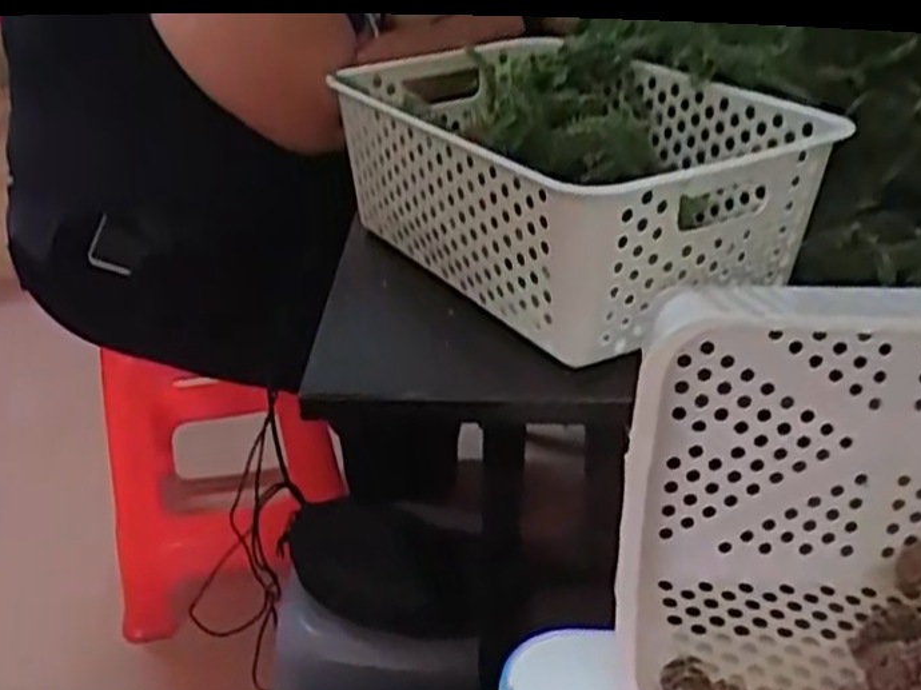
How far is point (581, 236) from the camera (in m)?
0.584
